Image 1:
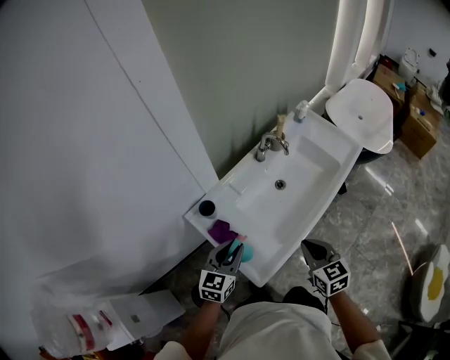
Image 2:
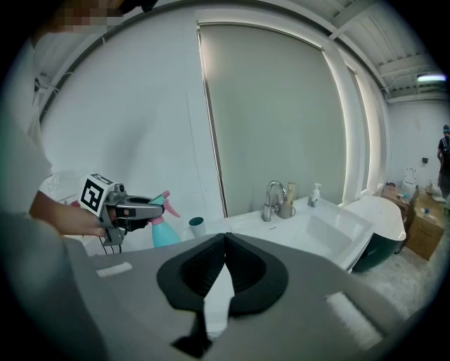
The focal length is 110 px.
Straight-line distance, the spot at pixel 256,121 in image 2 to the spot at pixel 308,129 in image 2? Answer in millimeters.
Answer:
Measured point to point, the spot at pixel 256,121 in image 2 and the spot at pixel 308,129 in image 2 are 476 mm apart.
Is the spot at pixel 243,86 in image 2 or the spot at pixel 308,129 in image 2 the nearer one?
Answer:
When the spot at pixel 243,86 in image 2 and the spot at pixel 308,129 in image 2 are compared by distance to the camera, the closer is the spot at pixel 243,86 in image 2.
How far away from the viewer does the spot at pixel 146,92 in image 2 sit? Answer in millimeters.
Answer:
The spot at pixel 146,92 in image 2 lies at roughly 423 mm from the camera.
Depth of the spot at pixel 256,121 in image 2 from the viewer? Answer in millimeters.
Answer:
The image puts the spot at pixel 256,121 in image 2 at a depth of 655 mm.
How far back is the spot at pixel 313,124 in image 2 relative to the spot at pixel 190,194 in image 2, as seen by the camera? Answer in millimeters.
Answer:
Subtracting the depth of the spot at pixel 190,194 in image 2 from that of the spot at pixel 313,124 in image 2 gives 122 mm.
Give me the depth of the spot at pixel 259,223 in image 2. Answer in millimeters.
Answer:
Relative to the camera, the spot at pixel 259,223 in image 2 sits at a depth of 573 mm.
